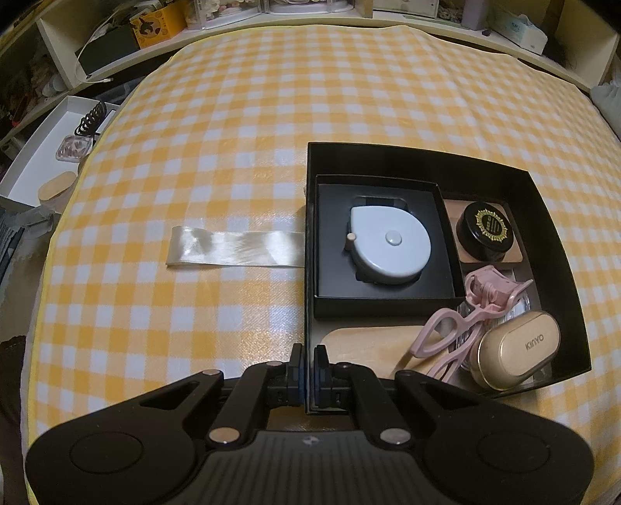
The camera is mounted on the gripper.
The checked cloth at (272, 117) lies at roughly 27.9 cm from the camera.
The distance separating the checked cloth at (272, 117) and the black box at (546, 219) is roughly 28.7 cm.
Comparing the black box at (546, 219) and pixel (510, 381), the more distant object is the black box at (546, 219).
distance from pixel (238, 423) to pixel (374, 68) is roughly 44.2 cm
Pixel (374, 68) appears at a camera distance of 32.2 cm.
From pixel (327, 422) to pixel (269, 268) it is 11.9 cm.
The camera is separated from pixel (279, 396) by 9.9 cm.
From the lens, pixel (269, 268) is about 21.8 cm away.
